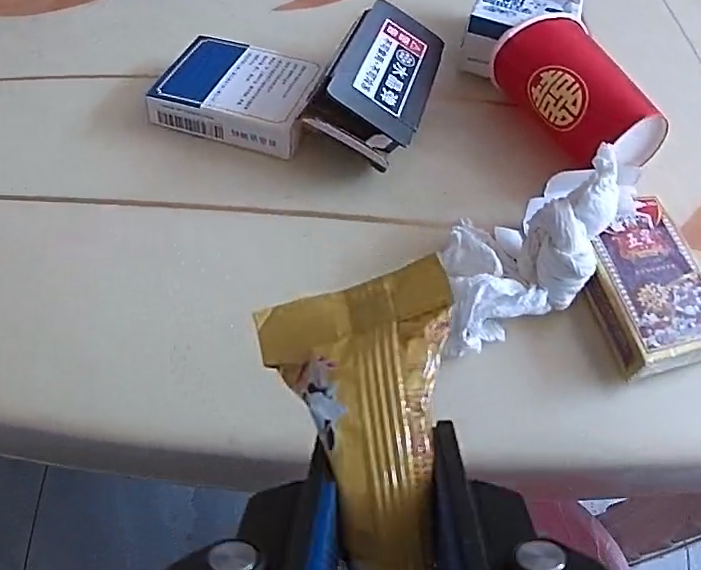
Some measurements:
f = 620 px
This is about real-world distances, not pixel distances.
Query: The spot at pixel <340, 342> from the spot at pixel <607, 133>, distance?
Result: The segment joining the spot at pixel <340, 342> and the spot at pixel <607, 133> has a length of 8.9 in.
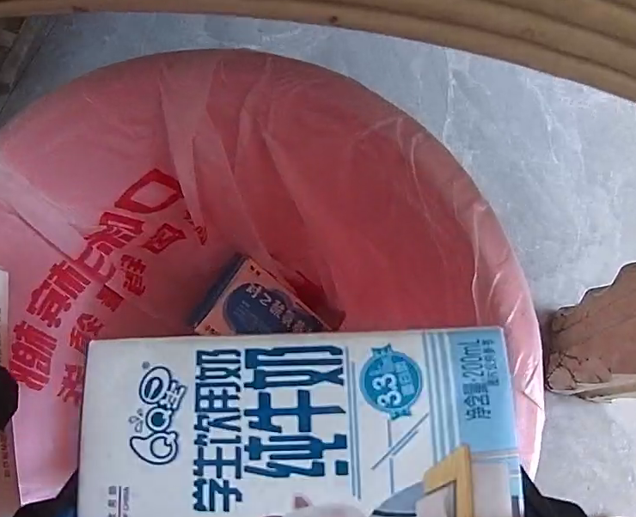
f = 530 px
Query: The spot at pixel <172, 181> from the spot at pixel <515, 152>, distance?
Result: The segment joining the spot at pixel <172, 181> and the spot at pixel <515, 152> has a length of 13.2 in.
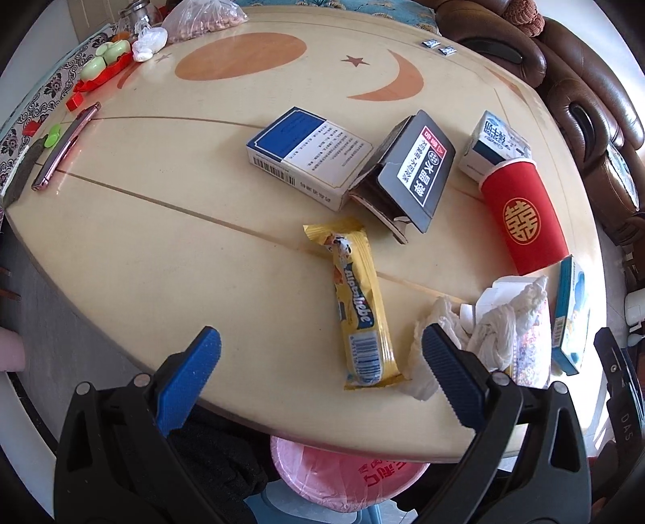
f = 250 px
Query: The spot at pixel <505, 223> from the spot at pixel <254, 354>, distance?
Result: The segment joining the spot at pixel <505, 223> and the spot at pixel <254, 354> has a length of 8.1 in.
